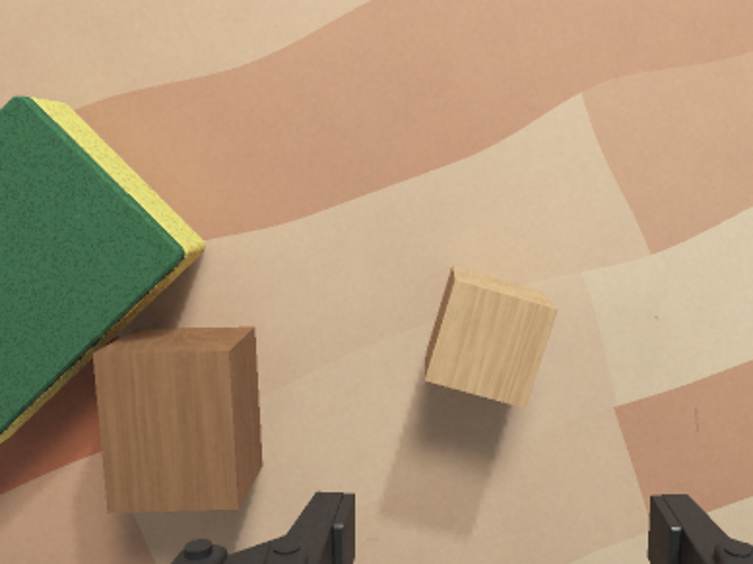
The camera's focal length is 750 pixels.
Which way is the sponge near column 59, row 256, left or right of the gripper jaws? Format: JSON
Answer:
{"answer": "left"}
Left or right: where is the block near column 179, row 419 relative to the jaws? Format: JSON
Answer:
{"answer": "left"}
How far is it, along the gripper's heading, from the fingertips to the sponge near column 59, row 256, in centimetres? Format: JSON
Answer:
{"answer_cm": 10.0}
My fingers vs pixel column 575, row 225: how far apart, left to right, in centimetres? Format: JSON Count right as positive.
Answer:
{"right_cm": 3.5}
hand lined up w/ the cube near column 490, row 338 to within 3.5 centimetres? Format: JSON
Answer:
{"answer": true}
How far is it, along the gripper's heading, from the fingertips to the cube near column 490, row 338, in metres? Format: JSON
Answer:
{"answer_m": 0.099}
